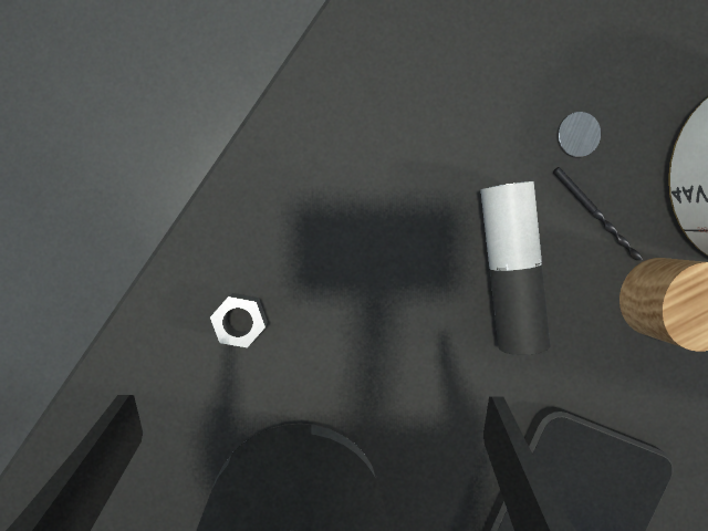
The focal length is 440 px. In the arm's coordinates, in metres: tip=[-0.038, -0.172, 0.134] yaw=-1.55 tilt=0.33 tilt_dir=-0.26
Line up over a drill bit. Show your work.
Drill bit: pixel (594, 211)
Where the gripper would land: (312, 331)
Error right in the picture ≈ 0.125 m
Error up in the picture ≈ 0.052 m
Picture right, in the arm's axes = (cos(yaw), sin(yaw)) = (cos(-1.55), sin(-1.55)) = (0.021, -1.000)
Picture up, in the arm's axes = (-sin(yaw), cos(yaw)) = (1.000, 0.021)
Move = error right × picture right + error up × picture up = 0.125 × (0.021, -1.000) + 0.052 × (1.000, 0.021) = (0.055, -0.124) m
Goal = tip + move = (-0.038, -0.172) + (0.055, -0.124) = (0.017, -0.296) m
Distance to move = √(0.055² + (-0.124)²) = 0.136 m
Lined up before moving (within 0.02 m)? 0.136 ≥ 0.02, so no
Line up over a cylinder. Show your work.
Cylinder: pixel (668, 301)
Where the gripper would land: (312, 331)
Error right in the picture ≈ 0.143 m
Error up in the picture ≈ 0.016 m
Picture right, in the arm's axes = (cos(yaw), sin(yaw)) = (cos(-1.55), sin(-1.55)) = (0.021, -1.000)
Picture up, in the arm's axes = (-sin(yaw), cos(yaw)) = (1.000, 0.021)
Move = error right × picture right + error up × picture up = 0.143 × (0.021, -1.000) + 0.016 × (1.000, 0.021) = (0.019, -0.143) m
Goal = tip + move = (-0.038, -0.172) + (0.019, -0.143) = (-0.019, -0.315) m
Distance to move = √(0.019² + (-0.143)²) = 0.144 m
Lined up before moving (within 0.02 m)? 0.144 ≥ 0.02, so no
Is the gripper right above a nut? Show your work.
Nut: pixel (232, 333)
Where the gripper would land: (312, 331)
Error right in the picture ≈ -0.033 m
Error up in the picture ≈ 0.002 m
Picture right, in the arm's axes = (cos(yaw), sin(yaw)) = (cos(-1.55), sin(-1.55)) = (0.021, -1.000)
Picture up, in the arm's axes = (-sin(yaw), cos(yaw)) = (1.000, 0.021)
Move = error right × picture right + error up × picture up = -0.033 × (0.021, -1.000) + 0.002 × (1.000, 0.021) = (0.001, 0.033) m
Goal = tip + move = (-0.038, -0.172) + (0.001, 0.033) = (-0.037, -0.139) m
Distance to move = √(0.001² + 0.033²) = 0.033 m
Lined up (within 0.02 m)? 0.033 ≥ 0.02, so no
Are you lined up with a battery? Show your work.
Battery: pixel (516, 268)
Where the gripper would land: (312, 331)
Error right in the picture ≈ 0.082 m
Error up in the picture ≈ 0.029 m
Picture right, in the arm's axes = (cos(yaw), sin(yaw)) = (cos(-1.55), sin(-1.55)) = (0.021, -1.000)
Picture up, in the arm's axes = (-sin(yaw), cos(yaw)) = (1.000, 0.021)
Move = error right × picture right + error up × picture up = 0.082 × (0.021, -1.000) + 0.029 × (1.000, 0.021) = (0.031, -0.081) m
Goal = tip + move = (-0.038, -0.172) + (0.031, -0.081) = (-0.007, -0.253) m
Distance to move = √(0.031² + (-0.081)²) = 0.087 m
Lined up (within 0.02 m)? 0.087 ≥ 0.02, so no
